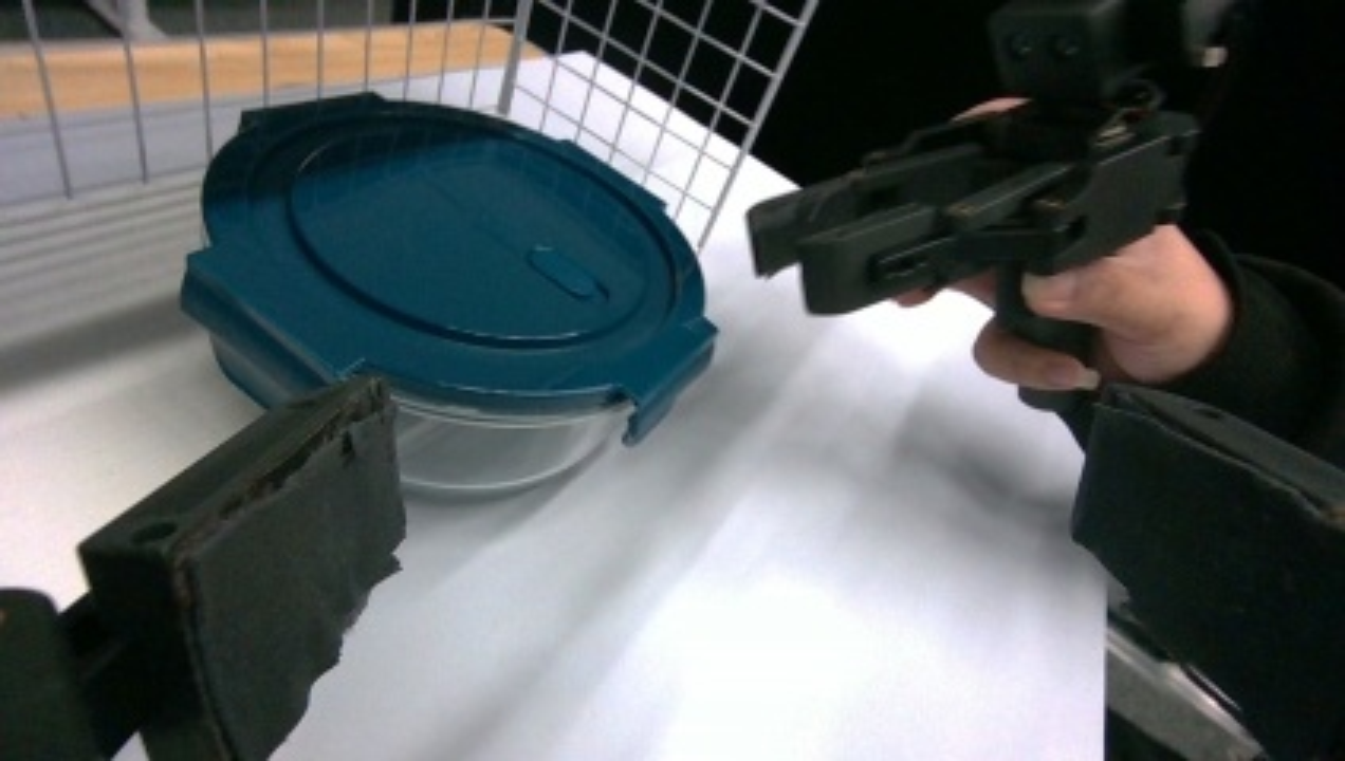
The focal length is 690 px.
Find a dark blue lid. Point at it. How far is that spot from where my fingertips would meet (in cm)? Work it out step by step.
Where the fingertips would meet: pixel (731, 426), depth ≈ 11.4 cm
Dark blue lid: pixel (436, 255), depth ≈ 19.7 cm
Ahead = object depth - fingertip depth = 19.7 - 11.4 = 8.3 cm
Right of the fingertips ≈ -7.7 cm
Down from the fingertips ≈ -4.4 cm
Straight-line distance = √(ahead² + right² + down²) = √(8.3² + (-7.7)² + (-4.4)²) = 12.1 cm
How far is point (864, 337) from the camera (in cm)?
42.5
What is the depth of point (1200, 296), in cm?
26.3
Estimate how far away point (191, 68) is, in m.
0.352
